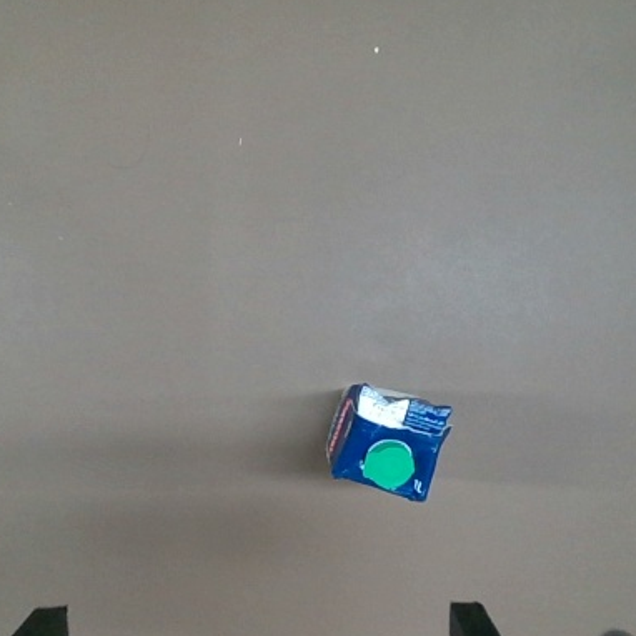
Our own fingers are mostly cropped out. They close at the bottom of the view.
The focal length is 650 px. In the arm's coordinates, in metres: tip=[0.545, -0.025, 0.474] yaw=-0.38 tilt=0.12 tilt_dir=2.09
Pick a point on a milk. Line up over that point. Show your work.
Milk: pixel (390, 447)
Going straight down, the gripper lands at: (333, 421)
Offset right in the image ~ 0.046 m
Offset up in the image ~ 0.003 m
Image right, in the arm's axes = (cos(yaw), sin(yaw)) = (cos(-0.38), sin(-0.38)) = (0.929, -0.371)
Image up, in the arm's axes = (-sin(yaw), cos(yaw)) = (0.371, 0.929)
Move = offset right * image right + offset up * image up = 0.046 * (0.929, -0.371) + 0.003 * (0.371, 0.929) = (0.044, -0.014) m
New position = tip + move = (0.545, -0.025) + (0.044, -0.014) = (0.589, -0.039) m
Length of the move = sqrt(0.044**2 + (-0.014)**2) = 0.046 m
Lined up already (within 0.02 m)? 0.046 >= 0.02, so no
